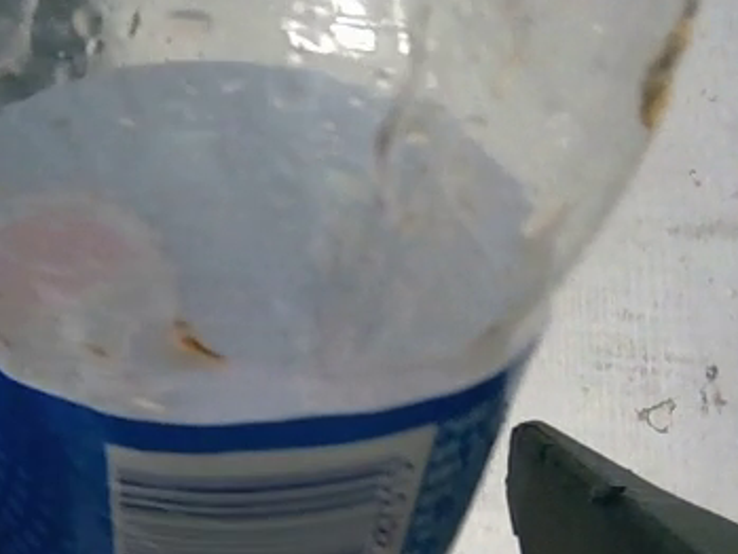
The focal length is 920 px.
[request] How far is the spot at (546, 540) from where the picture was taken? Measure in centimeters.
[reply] I'd say 13.0 cm.
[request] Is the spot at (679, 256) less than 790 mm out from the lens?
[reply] yes
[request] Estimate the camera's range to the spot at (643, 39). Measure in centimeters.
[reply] Roughly 32.9 cm from the viewpoint.
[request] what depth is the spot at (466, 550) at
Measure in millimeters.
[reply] Roughly 392 mm from the viewpoint.
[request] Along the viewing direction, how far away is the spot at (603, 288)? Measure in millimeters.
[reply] The depth is 344 mm.
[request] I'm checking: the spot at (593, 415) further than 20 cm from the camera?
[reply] yes
